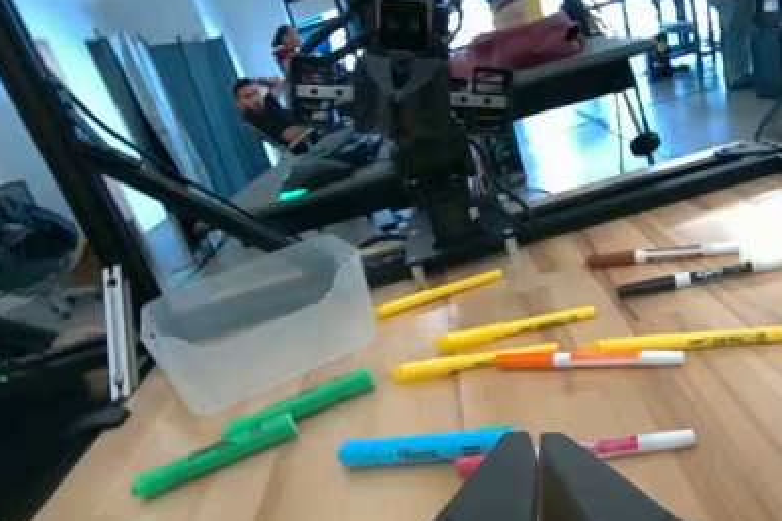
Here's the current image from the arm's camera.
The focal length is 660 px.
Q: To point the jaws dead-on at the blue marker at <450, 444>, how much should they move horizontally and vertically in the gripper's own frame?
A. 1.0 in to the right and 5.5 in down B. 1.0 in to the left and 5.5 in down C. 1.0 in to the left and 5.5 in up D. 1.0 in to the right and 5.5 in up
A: B
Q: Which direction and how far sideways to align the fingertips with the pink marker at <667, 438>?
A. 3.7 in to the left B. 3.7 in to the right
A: B
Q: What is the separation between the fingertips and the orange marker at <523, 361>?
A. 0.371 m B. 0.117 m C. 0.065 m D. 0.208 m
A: A
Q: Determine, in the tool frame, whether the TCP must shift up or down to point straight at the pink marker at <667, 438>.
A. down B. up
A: A
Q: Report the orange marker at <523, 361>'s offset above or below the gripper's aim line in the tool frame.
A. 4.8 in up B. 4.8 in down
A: B
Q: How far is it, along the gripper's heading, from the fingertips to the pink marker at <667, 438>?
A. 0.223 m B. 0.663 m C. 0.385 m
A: A
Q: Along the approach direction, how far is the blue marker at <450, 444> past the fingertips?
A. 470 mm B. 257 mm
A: B
